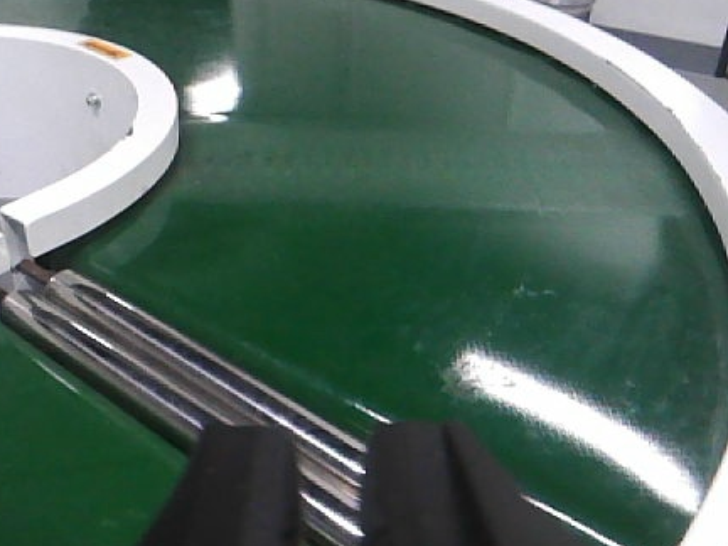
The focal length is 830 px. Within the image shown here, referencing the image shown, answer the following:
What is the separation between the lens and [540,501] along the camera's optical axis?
472mm

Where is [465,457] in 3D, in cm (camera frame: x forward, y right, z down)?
(10.9, 1.3, 2.4)

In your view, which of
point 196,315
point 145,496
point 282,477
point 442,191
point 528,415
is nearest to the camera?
point 282,477

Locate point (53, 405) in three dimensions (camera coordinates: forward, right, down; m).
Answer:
(0.516, -0.195, 0.083)

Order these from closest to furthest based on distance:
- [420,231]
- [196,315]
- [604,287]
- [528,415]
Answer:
[528,415]
[196,315]
[604,287]
[420,231]

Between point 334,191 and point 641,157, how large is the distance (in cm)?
30.9

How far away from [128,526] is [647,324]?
37.9cm

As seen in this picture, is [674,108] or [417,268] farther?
[674,108]

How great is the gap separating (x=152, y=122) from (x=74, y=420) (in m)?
0.362

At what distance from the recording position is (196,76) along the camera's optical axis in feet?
3.237

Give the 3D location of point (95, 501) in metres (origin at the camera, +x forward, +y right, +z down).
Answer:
(0.455, -0.148, 0.126)

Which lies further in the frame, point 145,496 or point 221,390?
point 221,390

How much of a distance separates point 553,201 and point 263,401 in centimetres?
35.6

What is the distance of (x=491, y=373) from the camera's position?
557 mm

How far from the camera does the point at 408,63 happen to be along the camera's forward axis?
3.418 ft

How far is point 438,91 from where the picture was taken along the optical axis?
38.07 inches

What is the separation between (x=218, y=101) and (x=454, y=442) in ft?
2.804

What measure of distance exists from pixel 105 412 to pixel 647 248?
17.42 inches

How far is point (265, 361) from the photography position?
1.836 ft

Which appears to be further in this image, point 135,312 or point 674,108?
point 674,108

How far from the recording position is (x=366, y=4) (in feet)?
4.054

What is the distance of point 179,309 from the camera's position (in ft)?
1.983

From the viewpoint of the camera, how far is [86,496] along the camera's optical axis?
0.458 metres
